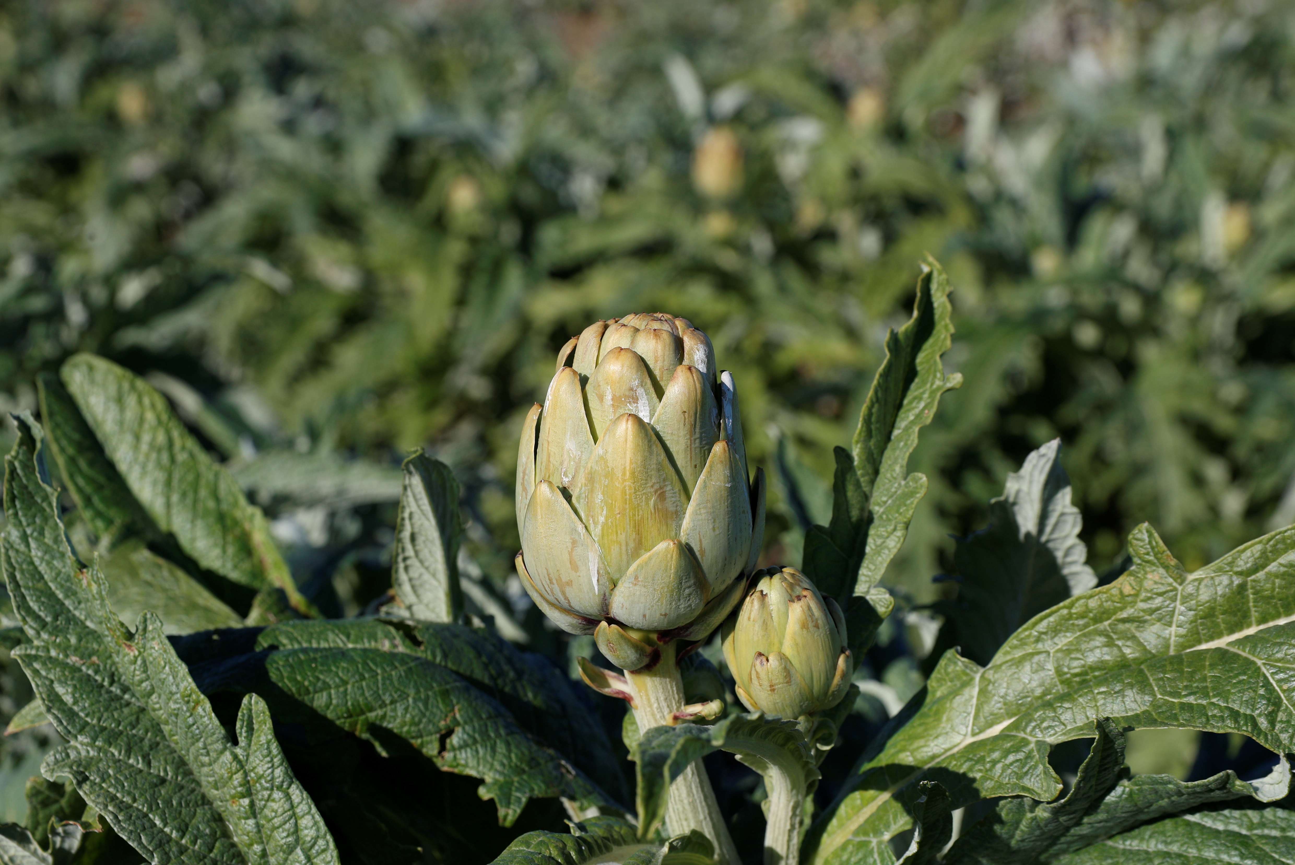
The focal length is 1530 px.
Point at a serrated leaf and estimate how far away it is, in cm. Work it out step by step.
Location: (429, 701)
Endpoints: (180, 642), (611, 755)
Span in the image = √((611 − 180)² + (755 − 642)²) = 446 px
True span ≈ 14.5 cm
Depth = focal length × true span ÷ span in the image = 1530 × 14.5 ÷ 446 = 49.7 cm
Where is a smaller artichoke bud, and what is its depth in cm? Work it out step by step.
Location: (788, 646)
Endpoints: (771, 567), (802, 715)
Span in the image = √((802 − 771)² + (715 − 567)²) = 151 px
True span ≈ 4.4 cm
Depth = focal length × true span ÷ span in the image = 1530 × 4.4 ÷ 151 = 44.6 cm
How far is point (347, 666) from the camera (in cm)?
49.0
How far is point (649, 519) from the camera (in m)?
0.422
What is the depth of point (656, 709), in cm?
46.8
